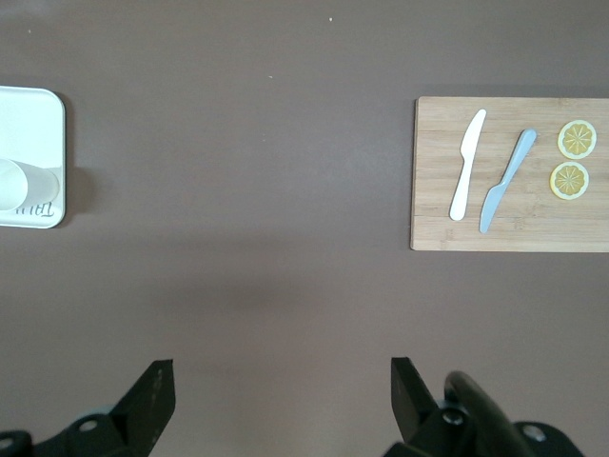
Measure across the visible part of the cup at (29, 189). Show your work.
True size ≈ 6.3 cm
Endpoints: (29, 164), (29, 206)
Size in the image = 206 - 164 = 42 px
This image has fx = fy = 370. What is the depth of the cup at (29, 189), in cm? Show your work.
Distance from the camera = focal length * true size / size in the image = 370 * 6.3 / 42 = 55.5 cm
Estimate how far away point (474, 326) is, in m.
0.610
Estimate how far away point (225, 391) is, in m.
0.627
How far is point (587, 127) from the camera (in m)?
0.561
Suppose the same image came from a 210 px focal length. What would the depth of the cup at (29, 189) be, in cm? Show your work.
Distance from the camera = focal length * true size / size in the image = 210 * 6.3 / 42 = 31.5 cm
